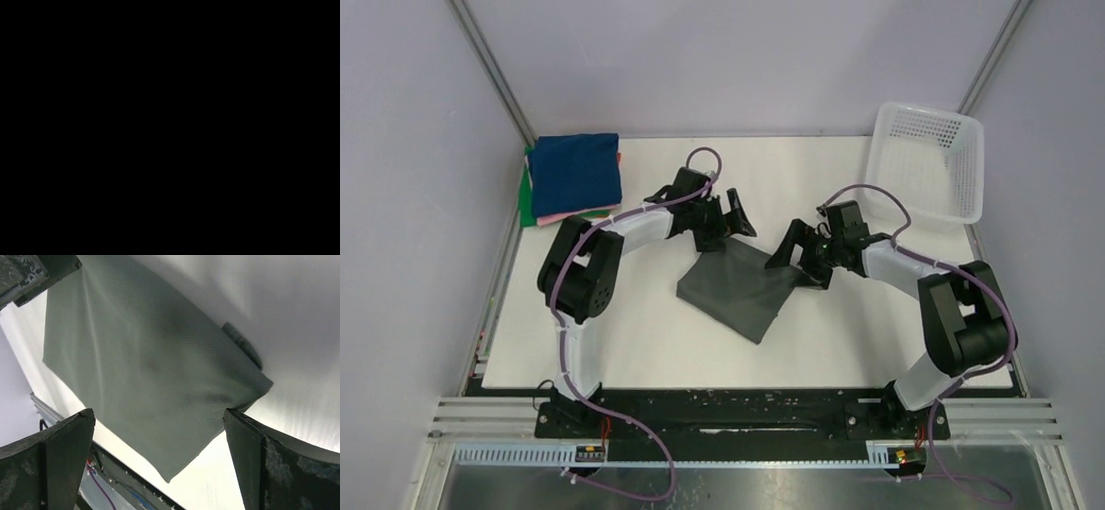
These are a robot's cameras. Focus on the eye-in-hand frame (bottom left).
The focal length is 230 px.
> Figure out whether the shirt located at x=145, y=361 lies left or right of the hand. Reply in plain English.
Left, as far as I can tell.
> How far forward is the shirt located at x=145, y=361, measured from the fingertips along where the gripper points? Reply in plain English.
Close to 6.3 cm.
